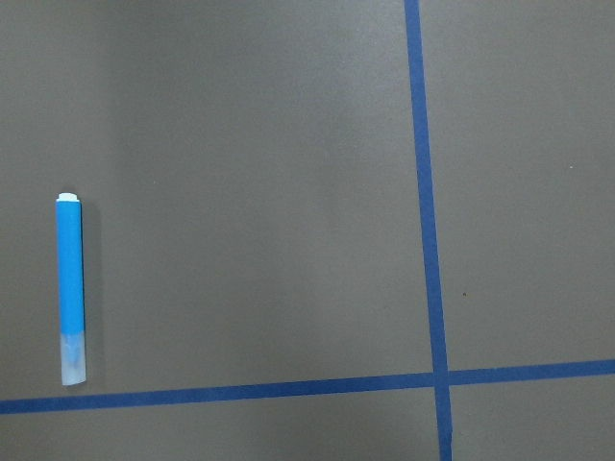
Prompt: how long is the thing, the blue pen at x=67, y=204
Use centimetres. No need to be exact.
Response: 13 cm

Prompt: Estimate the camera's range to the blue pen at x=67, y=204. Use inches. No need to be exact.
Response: 12 in

